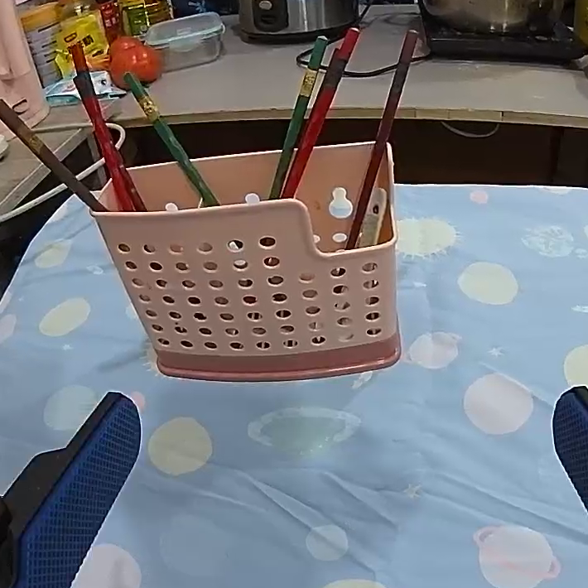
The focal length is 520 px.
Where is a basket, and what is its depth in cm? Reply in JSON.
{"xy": [236, 294], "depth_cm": 31.2}
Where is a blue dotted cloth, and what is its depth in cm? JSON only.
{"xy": [355, 575], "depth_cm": 24.2}
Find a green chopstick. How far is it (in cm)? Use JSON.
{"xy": [130, 81], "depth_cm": 29.6}
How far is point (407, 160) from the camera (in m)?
0.800
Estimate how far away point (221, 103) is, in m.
0.699
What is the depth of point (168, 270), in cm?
30.3
